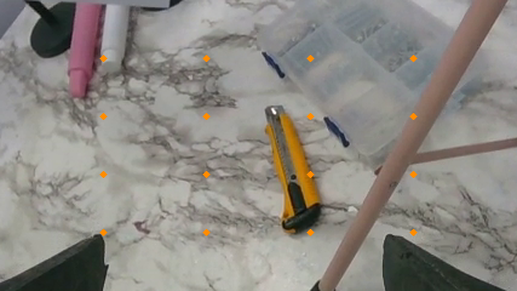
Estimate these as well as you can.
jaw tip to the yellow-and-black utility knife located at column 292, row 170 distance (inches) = 12
